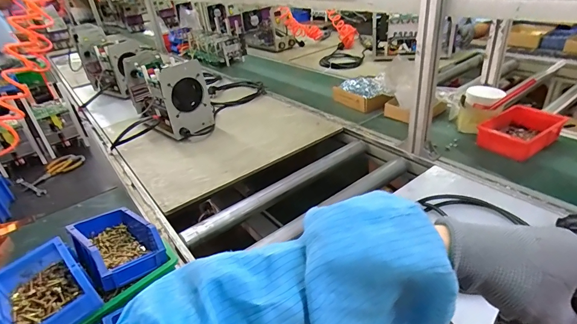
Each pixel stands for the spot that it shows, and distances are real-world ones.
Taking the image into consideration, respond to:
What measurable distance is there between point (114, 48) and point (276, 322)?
1.702 m

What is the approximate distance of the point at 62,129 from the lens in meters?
1.148

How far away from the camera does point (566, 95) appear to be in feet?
3.924

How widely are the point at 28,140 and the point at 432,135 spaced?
123.8 centimetres

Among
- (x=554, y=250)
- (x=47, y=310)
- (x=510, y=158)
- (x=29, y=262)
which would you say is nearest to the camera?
(x=554, y=250)

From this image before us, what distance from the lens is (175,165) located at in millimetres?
1017

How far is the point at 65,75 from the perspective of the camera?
7.806ft

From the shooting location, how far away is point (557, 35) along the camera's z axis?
4.996 feet

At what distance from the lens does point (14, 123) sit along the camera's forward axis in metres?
1.033

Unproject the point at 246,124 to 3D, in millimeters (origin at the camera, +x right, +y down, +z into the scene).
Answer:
(-153, -135, 1243)

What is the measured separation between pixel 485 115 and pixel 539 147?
152 mm

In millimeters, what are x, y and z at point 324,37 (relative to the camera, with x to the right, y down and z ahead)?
(235, -815, 2228)

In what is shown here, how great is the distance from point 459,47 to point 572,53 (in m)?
0.436

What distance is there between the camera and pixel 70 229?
57.5 cm

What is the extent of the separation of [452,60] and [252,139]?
3.412ft

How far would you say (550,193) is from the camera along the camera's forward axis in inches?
29.03

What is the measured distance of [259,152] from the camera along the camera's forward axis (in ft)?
3.351

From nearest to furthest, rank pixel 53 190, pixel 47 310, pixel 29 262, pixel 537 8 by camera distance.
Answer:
pixel 47 310
pixel 29 262
pixel 537 8
pixel 53 190

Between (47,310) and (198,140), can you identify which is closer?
(47,310)

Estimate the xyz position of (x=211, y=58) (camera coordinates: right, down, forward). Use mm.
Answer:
(-457, -619, 2025)

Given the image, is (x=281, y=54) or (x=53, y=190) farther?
(x=281, y=54)

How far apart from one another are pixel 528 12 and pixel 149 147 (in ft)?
3.605

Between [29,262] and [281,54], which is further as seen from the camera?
[281,54]
